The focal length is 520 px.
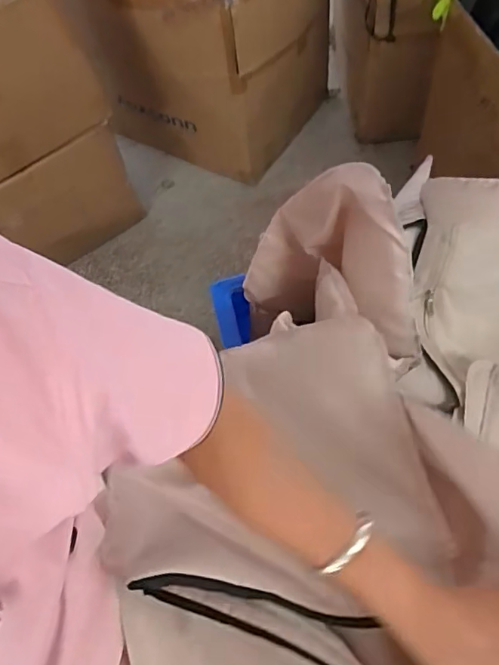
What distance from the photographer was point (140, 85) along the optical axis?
1293 millimetres

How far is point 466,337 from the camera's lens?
0.735 m

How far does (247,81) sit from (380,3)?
1.153 ft

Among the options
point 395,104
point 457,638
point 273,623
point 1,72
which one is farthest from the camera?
point 395,104

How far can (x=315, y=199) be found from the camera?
0.507 m

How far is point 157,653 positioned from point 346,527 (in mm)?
169

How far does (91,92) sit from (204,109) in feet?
1.107

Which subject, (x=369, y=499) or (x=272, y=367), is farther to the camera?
(x=272, y=367)

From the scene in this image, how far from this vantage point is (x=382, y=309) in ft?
1.840

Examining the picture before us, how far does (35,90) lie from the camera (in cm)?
94.1

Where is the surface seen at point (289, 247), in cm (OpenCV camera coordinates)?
(4.8, -10.2, 60.7)

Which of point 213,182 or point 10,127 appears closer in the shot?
point 10,127

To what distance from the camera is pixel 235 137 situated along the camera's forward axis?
1.284 m

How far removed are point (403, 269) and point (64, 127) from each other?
0.788 m

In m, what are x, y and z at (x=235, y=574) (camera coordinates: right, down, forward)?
(-0.010, 0.176, 0.404)

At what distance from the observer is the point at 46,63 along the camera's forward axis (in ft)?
3.040

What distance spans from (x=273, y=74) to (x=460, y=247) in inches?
32.03

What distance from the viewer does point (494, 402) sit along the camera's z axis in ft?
2.107

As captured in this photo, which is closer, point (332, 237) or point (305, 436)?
point (305, 436)

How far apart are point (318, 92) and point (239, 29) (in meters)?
0.594

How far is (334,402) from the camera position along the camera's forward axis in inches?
19.75

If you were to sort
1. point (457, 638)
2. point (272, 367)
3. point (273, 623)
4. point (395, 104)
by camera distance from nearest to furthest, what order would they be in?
point (457, 638)
point (273, 623)
point (272, 367)
point (395, 104)

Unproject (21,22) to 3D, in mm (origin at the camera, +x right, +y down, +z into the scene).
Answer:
(-408, -555, 873)
